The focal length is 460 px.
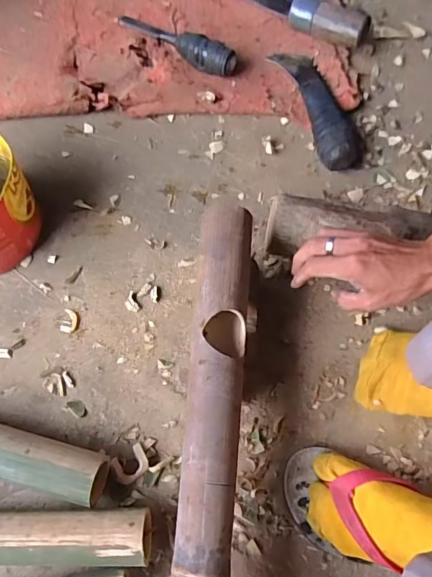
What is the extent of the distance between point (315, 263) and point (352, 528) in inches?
10.47

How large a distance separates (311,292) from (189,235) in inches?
6.70

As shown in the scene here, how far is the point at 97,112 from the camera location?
2.208ft

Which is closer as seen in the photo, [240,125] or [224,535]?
[224,535]

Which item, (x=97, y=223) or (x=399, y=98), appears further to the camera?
(x=399, y=98)

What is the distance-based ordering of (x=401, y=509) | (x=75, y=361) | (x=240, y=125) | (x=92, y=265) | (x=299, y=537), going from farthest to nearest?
(x=240, y=125) → (x=92, y=265) → (x=75, y=361) → (x=299, y=537) → (x=401, y=509)

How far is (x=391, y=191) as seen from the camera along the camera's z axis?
2.080ft

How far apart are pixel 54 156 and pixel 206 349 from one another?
373mm

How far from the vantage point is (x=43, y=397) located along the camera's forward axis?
0.506 metres

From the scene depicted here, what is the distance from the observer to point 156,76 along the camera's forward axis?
0.685 m

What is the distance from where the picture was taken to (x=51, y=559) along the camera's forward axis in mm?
396

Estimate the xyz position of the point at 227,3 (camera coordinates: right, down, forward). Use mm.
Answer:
(15, -396, 754)

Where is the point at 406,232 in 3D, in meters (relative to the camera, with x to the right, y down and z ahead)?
(0.209, -0.054, 0.534)

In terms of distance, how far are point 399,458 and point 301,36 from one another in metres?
0.583

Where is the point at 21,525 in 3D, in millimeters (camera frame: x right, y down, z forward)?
(-187, 229, 402)

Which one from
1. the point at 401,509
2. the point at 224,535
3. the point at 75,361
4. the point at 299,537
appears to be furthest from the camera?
the point at 75,361

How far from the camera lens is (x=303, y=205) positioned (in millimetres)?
547

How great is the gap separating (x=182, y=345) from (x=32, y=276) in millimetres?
207

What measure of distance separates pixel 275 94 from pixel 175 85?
0.135 m

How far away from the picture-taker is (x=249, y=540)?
0.451 meters

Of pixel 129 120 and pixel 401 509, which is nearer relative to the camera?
pixel 401 509

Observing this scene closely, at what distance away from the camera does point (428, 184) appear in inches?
25.05

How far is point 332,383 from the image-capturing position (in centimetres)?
52.6
